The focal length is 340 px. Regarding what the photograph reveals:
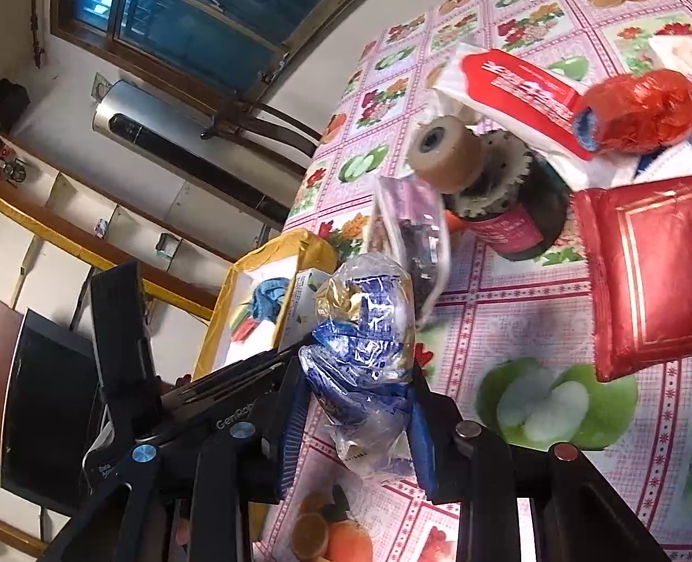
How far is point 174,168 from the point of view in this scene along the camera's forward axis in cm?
172.4

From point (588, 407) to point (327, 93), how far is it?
1770 mm

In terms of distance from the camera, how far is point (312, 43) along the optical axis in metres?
1.271

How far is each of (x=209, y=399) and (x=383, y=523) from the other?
128 mm

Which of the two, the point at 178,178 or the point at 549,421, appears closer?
the point at 549,421

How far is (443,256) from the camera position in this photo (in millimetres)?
153

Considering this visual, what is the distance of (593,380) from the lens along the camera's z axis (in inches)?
4.63

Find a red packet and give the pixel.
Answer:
(680, 269)

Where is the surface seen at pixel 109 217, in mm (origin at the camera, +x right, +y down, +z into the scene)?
(-1464, -385, 1664)

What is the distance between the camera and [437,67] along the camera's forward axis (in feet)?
1.208

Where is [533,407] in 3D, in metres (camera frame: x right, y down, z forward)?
(0.091, 0.062, 0.137)

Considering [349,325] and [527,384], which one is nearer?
[349,325]

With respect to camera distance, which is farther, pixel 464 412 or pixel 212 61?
pixel 212 61

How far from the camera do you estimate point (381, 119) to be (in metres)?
0.414

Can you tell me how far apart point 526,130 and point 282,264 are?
13.29 inches

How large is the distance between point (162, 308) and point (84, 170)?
1.073m

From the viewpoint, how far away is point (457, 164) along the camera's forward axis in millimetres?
131

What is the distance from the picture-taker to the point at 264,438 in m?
0.075
